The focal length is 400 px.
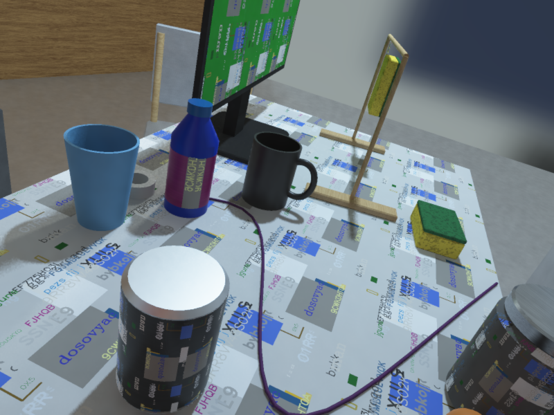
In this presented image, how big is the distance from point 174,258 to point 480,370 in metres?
0.275

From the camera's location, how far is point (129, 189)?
1.532ft

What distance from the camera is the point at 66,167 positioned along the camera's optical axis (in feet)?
6.881

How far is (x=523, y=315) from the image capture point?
1.024 ft

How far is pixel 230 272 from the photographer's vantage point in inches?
18.13

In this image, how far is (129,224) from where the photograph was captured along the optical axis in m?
0.492

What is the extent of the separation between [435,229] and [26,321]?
523mm

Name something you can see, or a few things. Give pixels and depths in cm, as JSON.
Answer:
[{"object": "mug", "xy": [274, 171], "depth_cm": 56.5}, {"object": "cup", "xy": [101, 173], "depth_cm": 42.1}, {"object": "bottle", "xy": [191, 162], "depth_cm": 49.0}, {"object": "sponge", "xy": [383, 85], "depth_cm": 75.7}]

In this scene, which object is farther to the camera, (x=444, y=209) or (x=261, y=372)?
(x=444, y=209)

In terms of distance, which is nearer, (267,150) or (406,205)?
(267,150)

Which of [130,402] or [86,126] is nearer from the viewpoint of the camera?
[130,402]

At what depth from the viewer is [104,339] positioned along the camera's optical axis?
1.139 feet

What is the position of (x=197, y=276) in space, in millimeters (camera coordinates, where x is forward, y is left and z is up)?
(281, 56, -49)

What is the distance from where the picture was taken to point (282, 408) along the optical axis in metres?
0.327

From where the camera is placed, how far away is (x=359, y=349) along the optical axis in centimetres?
40.6

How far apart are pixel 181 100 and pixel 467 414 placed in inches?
63.12

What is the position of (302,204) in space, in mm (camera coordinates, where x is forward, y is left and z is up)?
(641, -41, 5)

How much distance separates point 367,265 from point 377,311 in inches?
3.36
